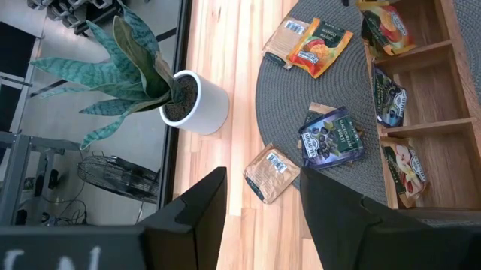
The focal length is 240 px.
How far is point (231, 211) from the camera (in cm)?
37.9
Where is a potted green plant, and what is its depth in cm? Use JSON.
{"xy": [134, 78], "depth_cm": 31.8}
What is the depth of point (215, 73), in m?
0.457
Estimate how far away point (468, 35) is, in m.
0.257
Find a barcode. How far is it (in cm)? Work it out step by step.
Pixel: (279, 166)
Edges: (268, 155), (283, 170)
Size in pixels = sqrt((283 - 268)^2 + (170 - 155)^2) = 21 px
Real size: about 3.0 cm
Distance from the camera = focal length * real size / size in pixels = 240 * 3.0 / 21 = 34.3 cm
